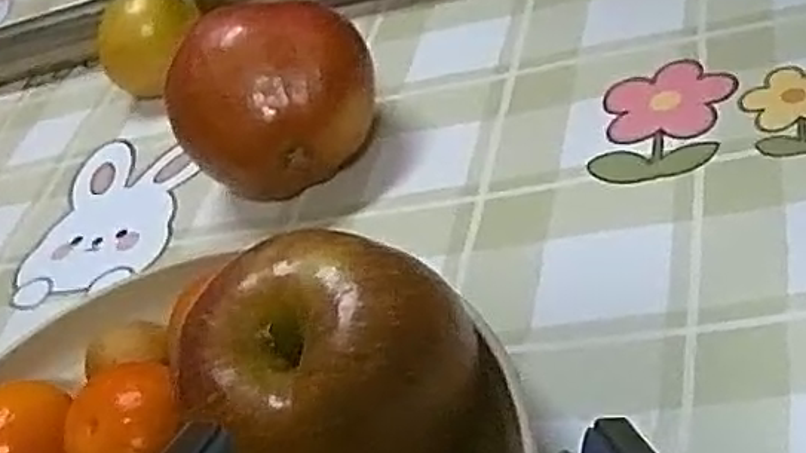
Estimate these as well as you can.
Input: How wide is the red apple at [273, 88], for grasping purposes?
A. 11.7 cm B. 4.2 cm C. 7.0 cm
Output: C
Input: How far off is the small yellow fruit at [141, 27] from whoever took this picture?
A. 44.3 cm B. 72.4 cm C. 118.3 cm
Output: A
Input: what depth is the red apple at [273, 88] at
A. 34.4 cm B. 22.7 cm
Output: A
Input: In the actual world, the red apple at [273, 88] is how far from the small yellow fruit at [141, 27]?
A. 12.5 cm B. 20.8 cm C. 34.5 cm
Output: A
